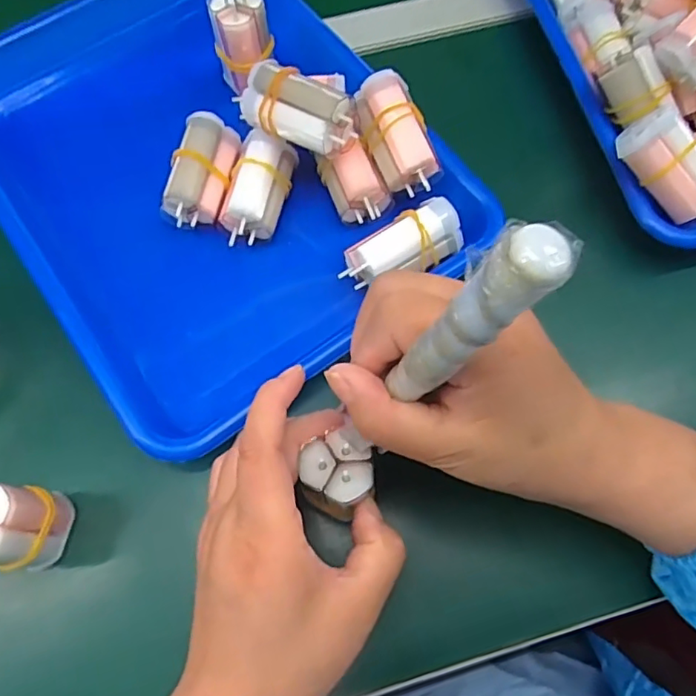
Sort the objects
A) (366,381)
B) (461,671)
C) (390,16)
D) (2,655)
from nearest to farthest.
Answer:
(366,381), (2,655), (461,671), (390,16)

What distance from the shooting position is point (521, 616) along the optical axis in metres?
0.313

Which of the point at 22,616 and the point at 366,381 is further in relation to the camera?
the point at 22,616

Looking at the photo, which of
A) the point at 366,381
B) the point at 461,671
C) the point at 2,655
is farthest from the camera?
the point at 461,671

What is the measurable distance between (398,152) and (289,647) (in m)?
0.261

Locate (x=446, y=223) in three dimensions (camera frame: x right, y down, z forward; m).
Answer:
(0.057, -0.072, 0.330)

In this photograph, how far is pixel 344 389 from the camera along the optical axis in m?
0.223

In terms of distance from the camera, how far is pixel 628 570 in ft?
0.965

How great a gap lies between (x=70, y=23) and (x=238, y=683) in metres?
0.450

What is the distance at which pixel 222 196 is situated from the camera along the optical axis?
0.354 meters

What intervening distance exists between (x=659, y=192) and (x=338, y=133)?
0.630 ft

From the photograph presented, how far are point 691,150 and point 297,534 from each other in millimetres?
301

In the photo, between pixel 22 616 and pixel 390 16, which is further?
pixel 390 16

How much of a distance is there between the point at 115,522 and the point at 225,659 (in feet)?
0.434

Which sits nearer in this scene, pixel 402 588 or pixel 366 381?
pixel 366 381

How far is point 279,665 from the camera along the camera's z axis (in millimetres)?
219

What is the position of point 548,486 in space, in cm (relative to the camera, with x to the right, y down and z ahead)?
(7.9, 5.5, 22.5)

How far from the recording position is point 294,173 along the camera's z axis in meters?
0.369

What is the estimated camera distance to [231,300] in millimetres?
361

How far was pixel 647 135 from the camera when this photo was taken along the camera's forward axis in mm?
318

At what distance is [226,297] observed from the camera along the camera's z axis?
362 millimetres

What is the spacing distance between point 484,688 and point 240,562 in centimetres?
22.5

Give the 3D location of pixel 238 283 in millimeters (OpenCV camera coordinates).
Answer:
(-70, -42, 365)
